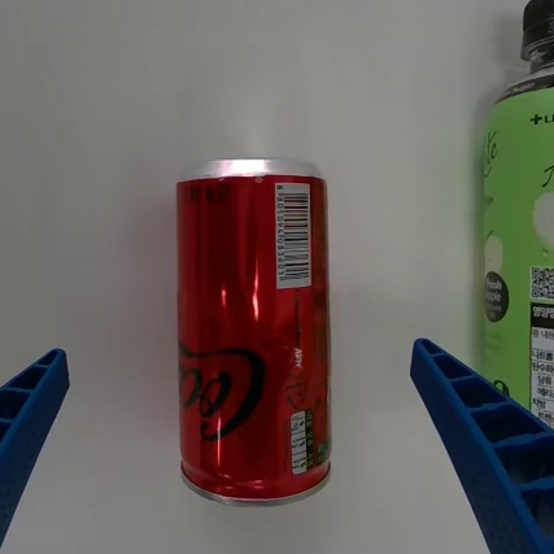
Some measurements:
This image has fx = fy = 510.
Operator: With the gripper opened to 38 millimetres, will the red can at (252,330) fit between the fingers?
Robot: no
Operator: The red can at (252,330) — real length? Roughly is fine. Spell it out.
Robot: one hundred four millimetres
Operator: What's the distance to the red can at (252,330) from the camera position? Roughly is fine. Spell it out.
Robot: one hundred fifty-three millimetres
